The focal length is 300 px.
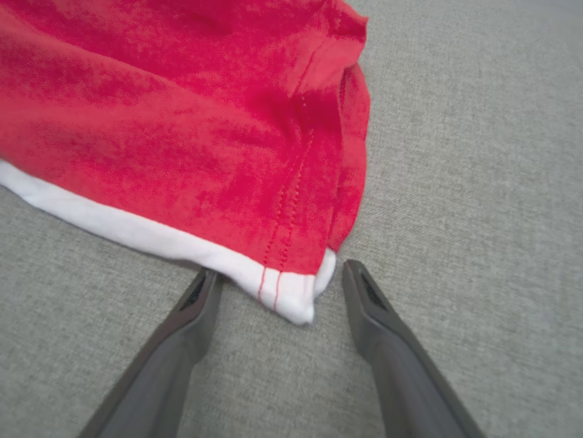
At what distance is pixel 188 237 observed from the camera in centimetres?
10.2

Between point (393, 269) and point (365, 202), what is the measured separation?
0.094 feet

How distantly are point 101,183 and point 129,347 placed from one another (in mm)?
62

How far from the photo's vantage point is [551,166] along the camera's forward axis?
0.133 m

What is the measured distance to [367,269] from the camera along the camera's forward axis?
10.3 cm

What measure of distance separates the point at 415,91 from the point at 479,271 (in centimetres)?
9.8

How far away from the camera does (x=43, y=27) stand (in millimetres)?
135

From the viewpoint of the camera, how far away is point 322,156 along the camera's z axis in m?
0.112

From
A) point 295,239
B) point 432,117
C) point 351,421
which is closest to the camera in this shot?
point 351,421

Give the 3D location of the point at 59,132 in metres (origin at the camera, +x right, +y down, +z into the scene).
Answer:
(-0.089, -0.033, 0.112)

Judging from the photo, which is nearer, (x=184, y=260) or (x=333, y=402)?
(x=333, y=402)

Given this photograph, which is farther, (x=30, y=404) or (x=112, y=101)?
(x=112, y=101)

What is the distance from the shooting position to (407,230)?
112mm

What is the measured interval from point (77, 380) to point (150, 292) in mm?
34

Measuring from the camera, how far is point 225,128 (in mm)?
117

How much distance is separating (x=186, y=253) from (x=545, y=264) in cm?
12.6

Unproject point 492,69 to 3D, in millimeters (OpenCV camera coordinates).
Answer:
(108, -80, 168)

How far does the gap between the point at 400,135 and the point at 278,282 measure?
9.2cm

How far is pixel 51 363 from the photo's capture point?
0.285 ft

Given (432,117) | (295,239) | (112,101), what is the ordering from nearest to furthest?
(295,239) < (112,101) < (432,117)

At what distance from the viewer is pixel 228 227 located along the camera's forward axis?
0.104m

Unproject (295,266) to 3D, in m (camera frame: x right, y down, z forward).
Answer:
(0.001, 0.015, 0.096)

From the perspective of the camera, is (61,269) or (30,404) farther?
(61,269)
